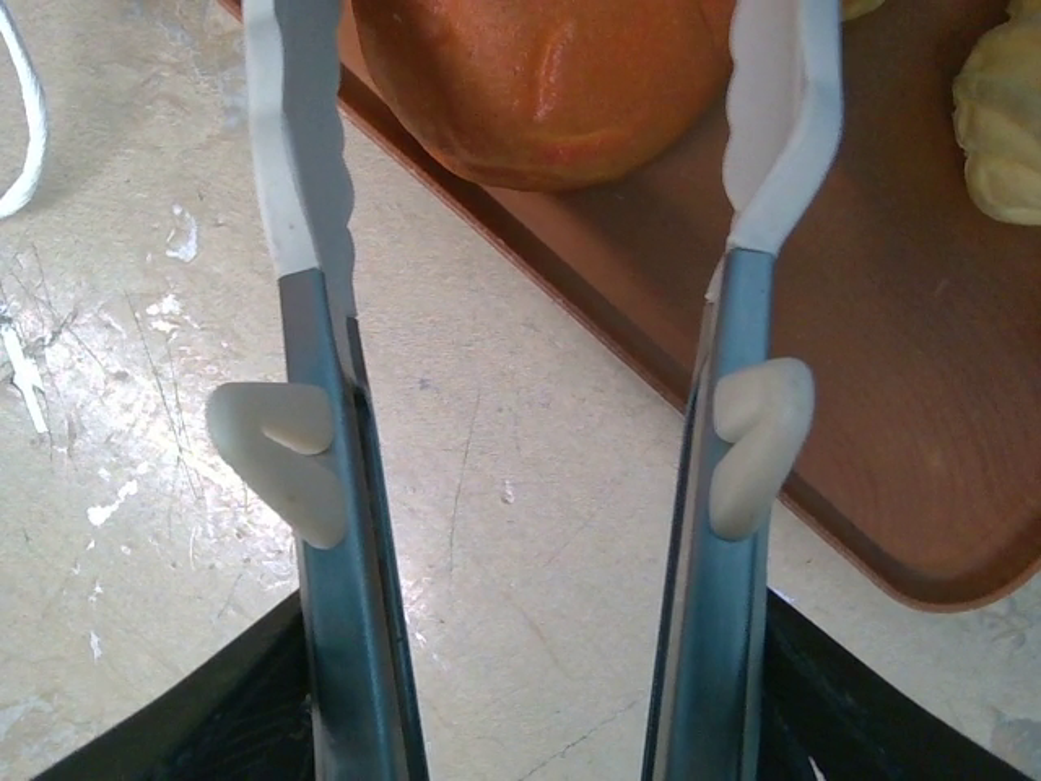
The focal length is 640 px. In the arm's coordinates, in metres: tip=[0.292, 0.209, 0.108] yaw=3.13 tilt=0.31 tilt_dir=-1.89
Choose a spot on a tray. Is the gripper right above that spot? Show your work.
Tray: pixel (911, 409)
Going straight down, the gripper lands at: (499, 433)
Gap right in the image: about 0.129 m
Gap up in the image: about 0.004 m
Image right, in the arm's axes = (cos(yaw), sin(yaw)) = (cos(3.13), sin(3.13)) = (-1.000, 0.012)
Image up, in the arm's axes = (-sin(yaw), cos(yaw)) = (-0.012, -1.000)
Move = gap right * image right + gap up * image up = 0.129 * (-1.000, 0.012) + 0.004 * (-0.012, -1.000) = (-0.129, -0.002) m
Target = tip + move = (0.292, 0.209) + (-0.129, -0.002) = (0.163, 0.207) m
Length of the move = sqrt((-0.129)^2 + (-0.002)^2) = 0.129 m
Lined up (within 0.02 m)? 0.129 >= 0.02, so no
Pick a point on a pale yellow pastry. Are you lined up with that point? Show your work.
Pale yellow pastry: pixel (1001, 98)
Going straight down, the gripper lands at: (499, 433)
Gap right in the image: about 0.127 m
Gap up in the image: about 0.089 m
Image right, in the arm's axes = (cos(yaw), sin(yaw)) = (cos(3.13), sin(3.13)) = (-1.000, 0.012)
Image up, in the arm's axes = (-sin(yaw), cos(yaw)) = (-0.012, -1.000)
Move = gap right * image right + gap up * image up = 0.127 * (-1.000, 0.012) + 0.089 * (-0.012, -1.000) = (-0.128, -0.087) m
Target = tip + move = (0.292, 0.209) + (-0.128, -0.087) = (0.164, 0.122) m
Length of the move = sqrt((-0.128)^2 + (-0.087)^2) = 0.155 m
Lined up (within 0.02 m)? 0.155 >= 0.02, so no
